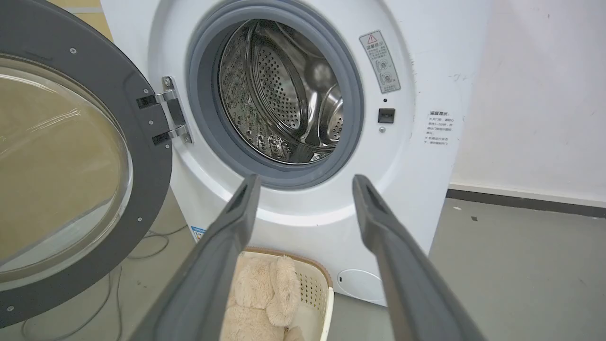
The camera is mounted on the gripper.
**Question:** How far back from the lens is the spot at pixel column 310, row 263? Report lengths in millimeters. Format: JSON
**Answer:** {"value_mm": 515}

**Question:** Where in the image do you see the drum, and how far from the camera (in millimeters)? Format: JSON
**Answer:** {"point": [283, 94], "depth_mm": 754}

